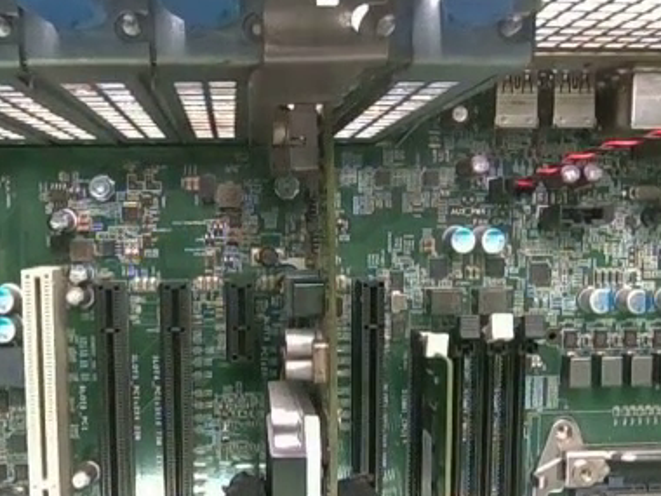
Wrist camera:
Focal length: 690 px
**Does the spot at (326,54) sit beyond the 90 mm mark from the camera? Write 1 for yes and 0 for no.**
1

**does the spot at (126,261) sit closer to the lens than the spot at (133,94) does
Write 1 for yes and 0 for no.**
0

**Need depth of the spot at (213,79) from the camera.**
around 123 mm

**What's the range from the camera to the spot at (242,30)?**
around 110 mm

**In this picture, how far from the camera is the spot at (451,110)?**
around 218 mm

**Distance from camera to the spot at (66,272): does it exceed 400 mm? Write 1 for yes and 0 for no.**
0

